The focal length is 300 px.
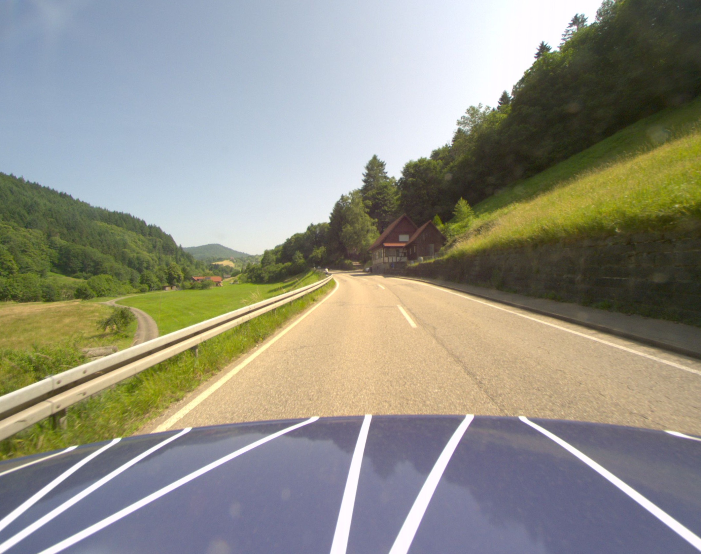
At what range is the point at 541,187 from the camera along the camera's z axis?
33683 mm

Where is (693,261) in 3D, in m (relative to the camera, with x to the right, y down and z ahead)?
(6.98, -0.31, 5.64)

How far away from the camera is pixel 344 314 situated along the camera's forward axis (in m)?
10.4

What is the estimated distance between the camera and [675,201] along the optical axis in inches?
252

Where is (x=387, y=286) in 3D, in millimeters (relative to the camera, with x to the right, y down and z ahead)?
(2727, 658, 21207)

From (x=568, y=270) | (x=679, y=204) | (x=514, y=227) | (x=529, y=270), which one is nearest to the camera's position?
(x=679, y=204)

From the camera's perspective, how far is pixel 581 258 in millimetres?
8866

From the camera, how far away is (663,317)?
19.7 ft

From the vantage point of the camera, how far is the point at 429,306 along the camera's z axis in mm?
11053

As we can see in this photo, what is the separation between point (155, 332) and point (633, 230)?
5710cm

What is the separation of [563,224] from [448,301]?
5.01 metres

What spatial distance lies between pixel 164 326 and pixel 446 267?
172 ft

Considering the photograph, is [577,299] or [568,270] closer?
[577,299]

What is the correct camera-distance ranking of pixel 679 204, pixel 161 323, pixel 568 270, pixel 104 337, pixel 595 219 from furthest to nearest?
pixel 161 323, pixel 104 337, pixel 568 270, pixel 595 219, pixel 679 204

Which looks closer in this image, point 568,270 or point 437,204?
point 568,270

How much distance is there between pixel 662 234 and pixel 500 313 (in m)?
4.22

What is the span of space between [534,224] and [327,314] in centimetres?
1008

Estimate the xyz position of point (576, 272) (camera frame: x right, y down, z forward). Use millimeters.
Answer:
(7110, -132, 8949)

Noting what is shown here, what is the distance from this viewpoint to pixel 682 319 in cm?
571

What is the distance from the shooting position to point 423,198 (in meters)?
62.2

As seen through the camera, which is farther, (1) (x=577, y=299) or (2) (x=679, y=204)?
(1) (x=577, y=299)

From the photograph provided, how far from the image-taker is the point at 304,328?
857 cm

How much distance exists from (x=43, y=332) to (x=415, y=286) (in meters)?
65.7
